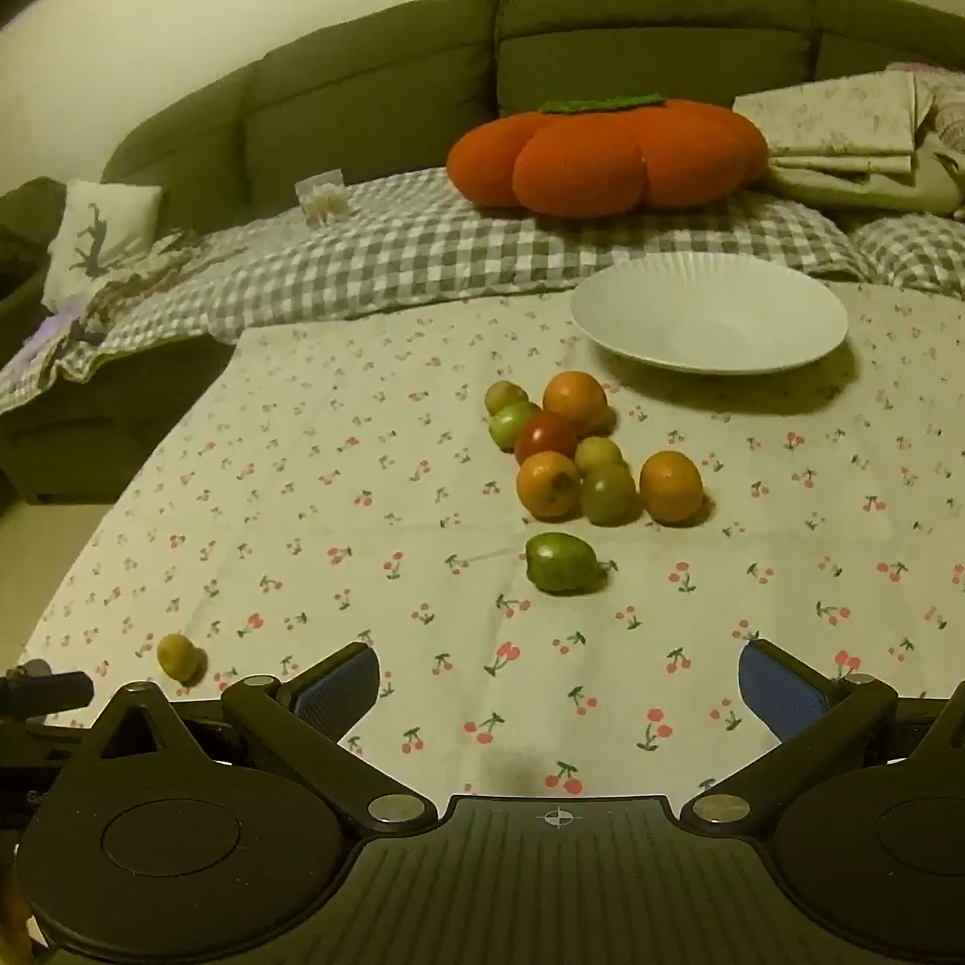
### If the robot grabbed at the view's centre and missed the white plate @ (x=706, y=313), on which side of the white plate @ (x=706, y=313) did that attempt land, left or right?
Left

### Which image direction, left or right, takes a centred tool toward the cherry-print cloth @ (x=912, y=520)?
Right

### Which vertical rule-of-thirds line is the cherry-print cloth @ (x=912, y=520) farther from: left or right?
Left

